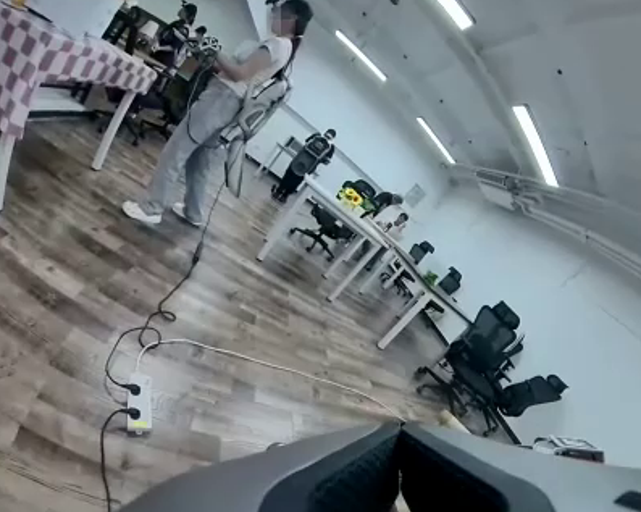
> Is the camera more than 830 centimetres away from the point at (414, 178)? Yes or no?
No.
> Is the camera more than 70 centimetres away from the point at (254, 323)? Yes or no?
Yes.
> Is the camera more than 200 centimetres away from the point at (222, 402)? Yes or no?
No.
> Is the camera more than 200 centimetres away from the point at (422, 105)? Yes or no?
Yes.
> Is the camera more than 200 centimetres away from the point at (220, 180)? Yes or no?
Yes.
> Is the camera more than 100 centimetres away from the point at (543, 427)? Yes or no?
Yes.
